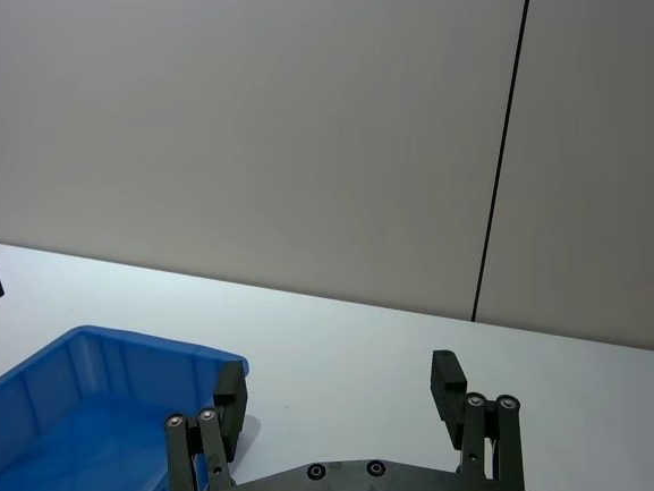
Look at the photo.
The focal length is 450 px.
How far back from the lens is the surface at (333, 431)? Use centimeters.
Maybe 39.8 centimeters.
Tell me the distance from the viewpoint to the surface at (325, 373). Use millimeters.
About 471 millimeters.
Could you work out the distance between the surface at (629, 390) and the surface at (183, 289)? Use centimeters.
That's roughly 54.7 centimeters.
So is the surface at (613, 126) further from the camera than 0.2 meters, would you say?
Yes
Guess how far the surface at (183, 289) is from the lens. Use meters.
Its depth is about 0.623 meters.
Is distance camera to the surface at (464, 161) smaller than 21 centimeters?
No
